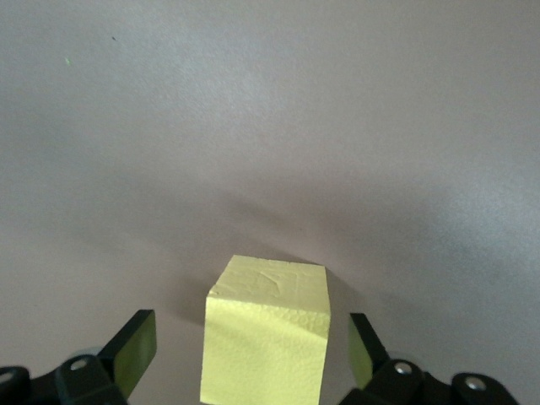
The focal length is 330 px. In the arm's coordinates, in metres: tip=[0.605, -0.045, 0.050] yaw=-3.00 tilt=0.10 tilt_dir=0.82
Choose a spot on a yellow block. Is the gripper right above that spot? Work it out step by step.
Yellow block: at (267, 330)
Where the gripper would land: (252, 329)
Error right in the picture ~ 0.009 m
Error up in the picture ~ 0.004 m
Picture right, in the arm's axes = (cos(yaw), sin(yaw)) = (cos(-3.00), sin(-3.00)) = (-0.990, -0.141)
Picture up, in the arm's axes = (-sin(yaw), cos(yaw)) = (0.141, -0.990)
Move = error right * picture right + error up * picture up = 0.009 * (-0.990, -0.141) + 0.004 * (0.141, -0.990) = (-0.008, -0.005) m
Target = tip + move = (0.605, -0.045) + (-0.008, -0.005) = (0.597, -0.050) m
Distance to move = sqrt((-0.008)**2 + (-0.005)**2) = 0.009 m
Lined up (within 0.02 m)? 0.009 < 0.02, so yes
